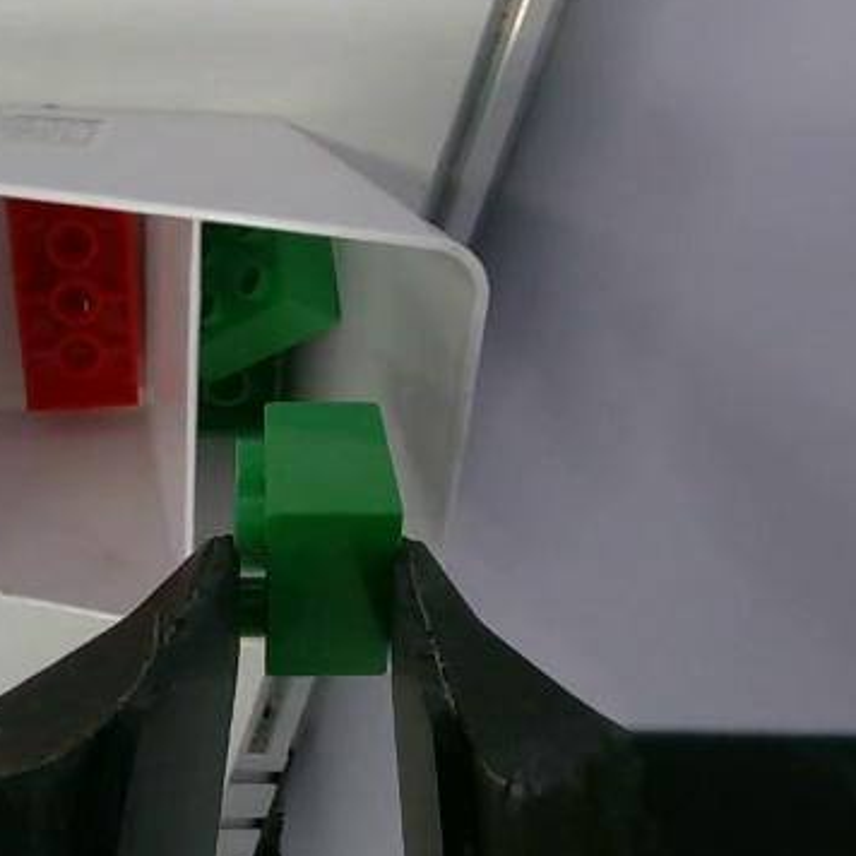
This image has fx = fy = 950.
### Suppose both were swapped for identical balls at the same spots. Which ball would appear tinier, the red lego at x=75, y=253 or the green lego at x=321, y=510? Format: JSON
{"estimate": "the red lego"}

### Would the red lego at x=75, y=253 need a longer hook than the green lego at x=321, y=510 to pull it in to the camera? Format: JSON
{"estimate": "yes"}

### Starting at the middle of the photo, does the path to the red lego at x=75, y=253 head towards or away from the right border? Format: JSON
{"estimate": "away from"}

